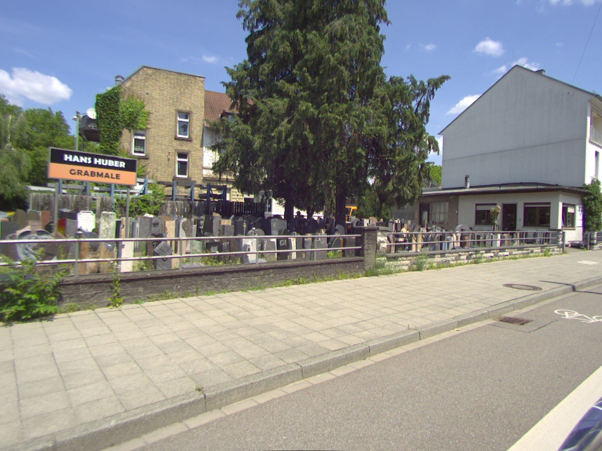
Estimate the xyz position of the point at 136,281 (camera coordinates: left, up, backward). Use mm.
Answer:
(2438, -804, -5571)

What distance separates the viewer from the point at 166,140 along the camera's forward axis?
29039 mm

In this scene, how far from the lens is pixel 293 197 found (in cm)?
1927

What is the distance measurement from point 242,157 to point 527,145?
959 inches

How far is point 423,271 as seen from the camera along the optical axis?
9902 millimetres

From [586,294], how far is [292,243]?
7274mm

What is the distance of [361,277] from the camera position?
8522 mm

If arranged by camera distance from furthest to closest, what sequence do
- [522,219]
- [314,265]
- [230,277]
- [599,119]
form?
[599,119] → [522,219] → [314,265] → [230,277]

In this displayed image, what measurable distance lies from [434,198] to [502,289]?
2447cm

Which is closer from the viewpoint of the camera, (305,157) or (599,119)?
(305,157)

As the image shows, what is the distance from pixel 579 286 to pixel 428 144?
6.62 m

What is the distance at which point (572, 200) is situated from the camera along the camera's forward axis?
23.6 meters

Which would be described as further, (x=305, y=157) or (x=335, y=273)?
(x=305, y=157)

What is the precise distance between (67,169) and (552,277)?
1417 centimetres

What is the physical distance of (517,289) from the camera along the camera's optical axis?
25.5 ft

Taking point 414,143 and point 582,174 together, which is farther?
point 582,174

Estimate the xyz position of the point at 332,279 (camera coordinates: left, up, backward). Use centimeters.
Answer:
(-68, -112, -809)

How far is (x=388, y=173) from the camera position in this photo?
15.9 m

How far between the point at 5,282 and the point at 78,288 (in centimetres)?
79

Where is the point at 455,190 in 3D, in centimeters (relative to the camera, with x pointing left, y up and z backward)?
(-1409, 307, -3390)

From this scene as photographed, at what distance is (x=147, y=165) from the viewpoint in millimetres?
28515

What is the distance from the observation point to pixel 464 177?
3483 centimetres

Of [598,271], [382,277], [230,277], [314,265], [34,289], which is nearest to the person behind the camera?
[34,289]
